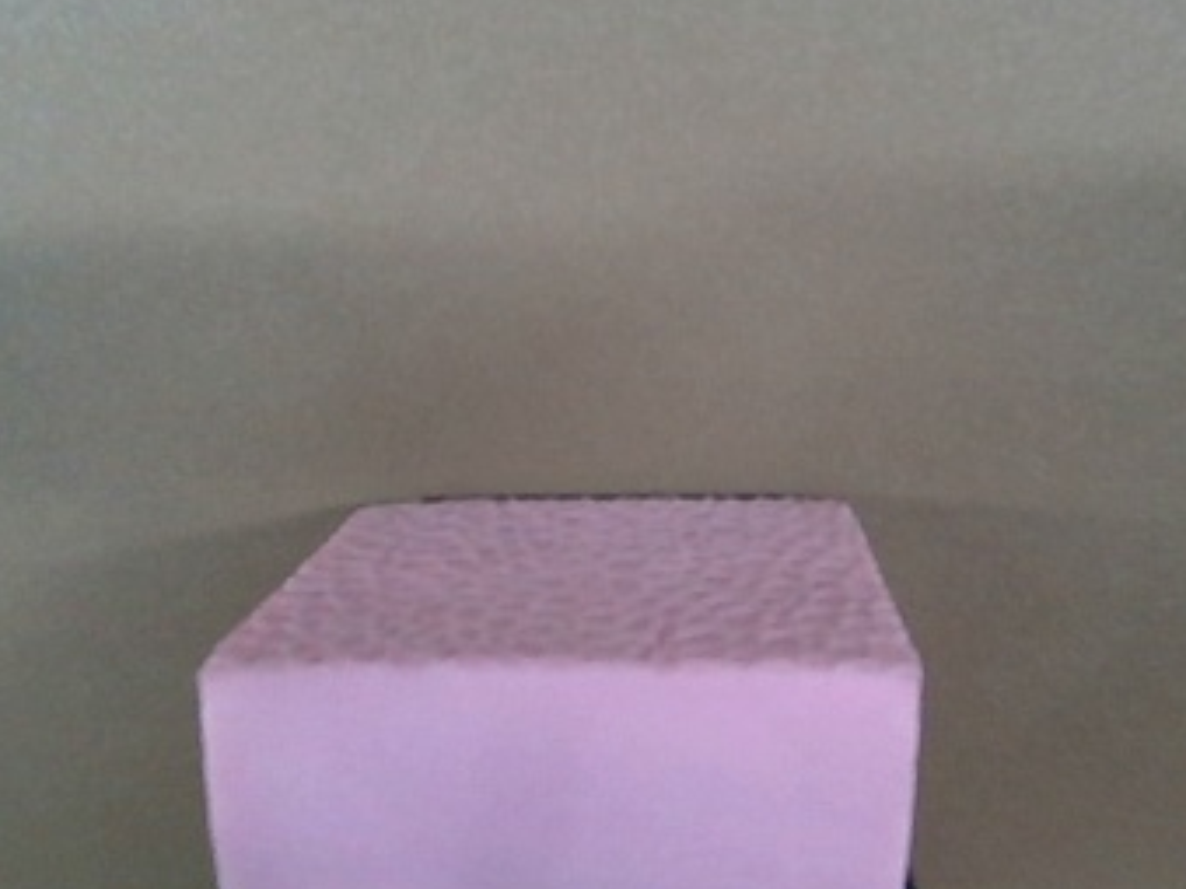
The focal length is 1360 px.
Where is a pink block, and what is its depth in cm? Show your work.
Position in the image: (561, 764)
Endpoints: (218, 859), (904, 859)
Span in the image = 904 − 218 = 686 px
Physical span ≈ 5.9 cm
Distance = focal length × physical span ÷ span in the image = 1360 × 5.9 ÷ 686 = 11.7 cm
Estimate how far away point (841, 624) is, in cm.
12.2
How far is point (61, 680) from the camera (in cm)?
17.9
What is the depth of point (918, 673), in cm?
11.3
